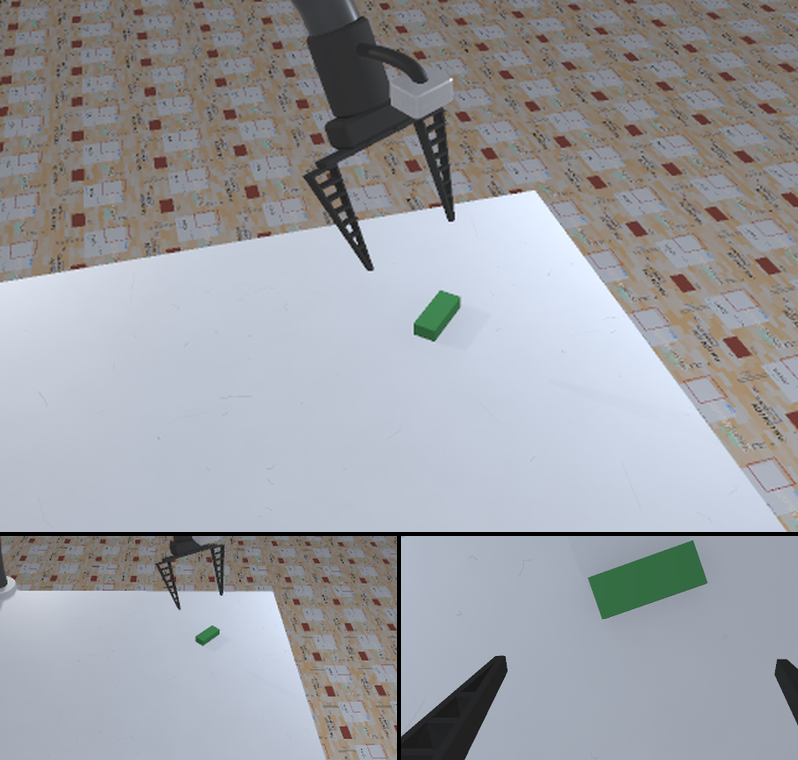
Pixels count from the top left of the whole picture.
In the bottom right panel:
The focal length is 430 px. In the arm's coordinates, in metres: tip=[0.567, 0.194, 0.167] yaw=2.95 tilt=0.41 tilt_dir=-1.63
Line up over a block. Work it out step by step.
Block: pixel (647, 580)
Where the gripper would land: (649, 645)
Offset right in the picture ≈ -0.001 m
Offset up in the picture ≈ 0.036 m
Picture right, in the arm's axes = (cos(yaw), sin(yaw)) = (cos(2.95), sin(2.95)) = (-0.982, 0.190)
Picture up, in the arm's axes = (-sin(yaw), cos(yaw)) = (-0.190, -0.982)
Move = offset right × picture right + offset up × picture up = -0.001 × (-0.982, 0.190) + 0.036 × (-0.190, -0.982) = (-0.006, -0.036) m
Goal = tip + move = (0.567, 0.194) + (-0.006, -0.036) = (0.561, 0.158) m
Distance to move = √((-0.006)² + (-0.036)²) = 0.036 m
Lined up before moving (within 0.02 m)? 0.036 ≥ 0.02, so no
